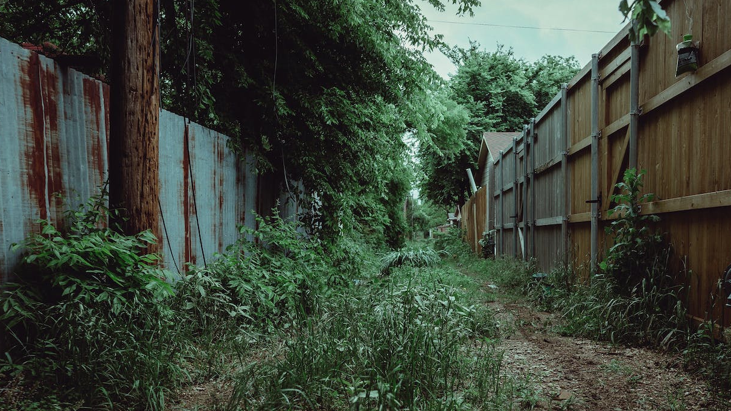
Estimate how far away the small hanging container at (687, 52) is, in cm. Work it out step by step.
Edges: (687, 34), (686, 72)
True size ~ 29.7 cm
Size in the image = sqrt((687 - 686)**2 + (72 - 34)**2) = 38 px
Focal length ~ 480 px
Depth = focal length * true size / size in the image = 480 * 29.7 / 38 = 375.2 cm
